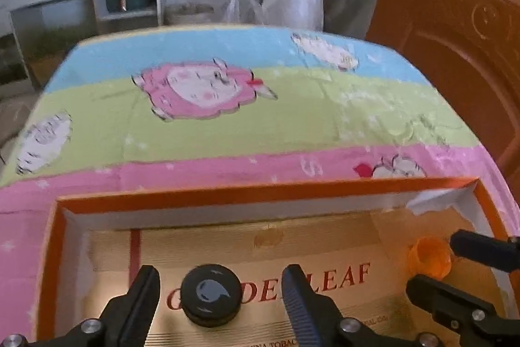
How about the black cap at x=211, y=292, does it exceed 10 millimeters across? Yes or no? Yes
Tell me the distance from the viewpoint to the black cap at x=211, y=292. 12 centimeters
